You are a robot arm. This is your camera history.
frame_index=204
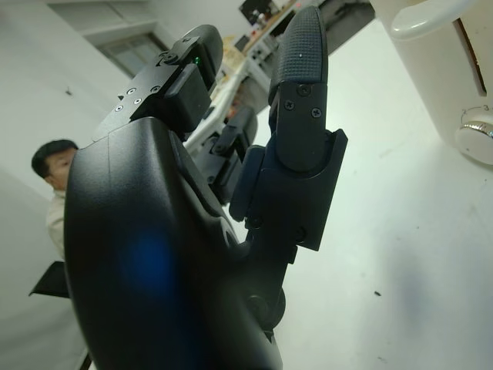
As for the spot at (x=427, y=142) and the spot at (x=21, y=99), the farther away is the spot at (x=21, y=99).
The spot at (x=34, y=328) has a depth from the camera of 4.6 ft.
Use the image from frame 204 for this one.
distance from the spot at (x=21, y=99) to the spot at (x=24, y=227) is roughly 3.5 ft
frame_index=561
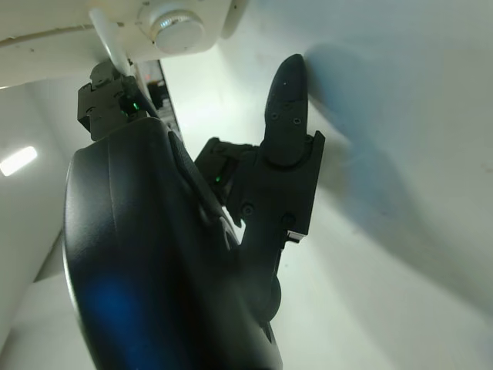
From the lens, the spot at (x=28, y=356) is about 6.3 ft away.
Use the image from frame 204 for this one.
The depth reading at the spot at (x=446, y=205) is 0.5 ft.
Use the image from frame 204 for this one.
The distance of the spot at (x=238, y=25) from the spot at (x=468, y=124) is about 13.3 ft.
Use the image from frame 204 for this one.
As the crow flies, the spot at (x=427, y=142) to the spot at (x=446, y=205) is 0.2 ft.
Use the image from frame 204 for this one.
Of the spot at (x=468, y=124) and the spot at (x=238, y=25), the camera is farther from the spot at (x=238, y=25).
